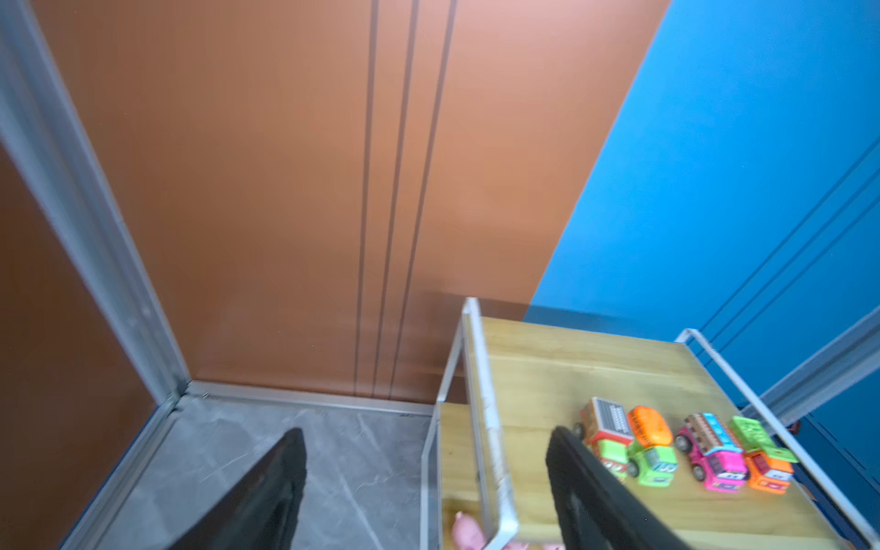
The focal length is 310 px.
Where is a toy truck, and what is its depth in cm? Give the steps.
Position in the image: (704, 440)
Opposite edges: (692, 470), (732, 439)
Size in the image = sqrt((732 - 692)**2 + (470 - 439)**2) = 51 px
Real size ~ 4.0 cm
Depth = focal length * real size / size in the image = 310 * 4.0 / 51 = 24.3 cm
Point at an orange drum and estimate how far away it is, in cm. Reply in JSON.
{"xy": [649, 426], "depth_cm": 25.0}
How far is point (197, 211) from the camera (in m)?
0.406
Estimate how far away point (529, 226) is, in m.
0.424
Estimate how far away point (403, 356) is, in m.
0.578
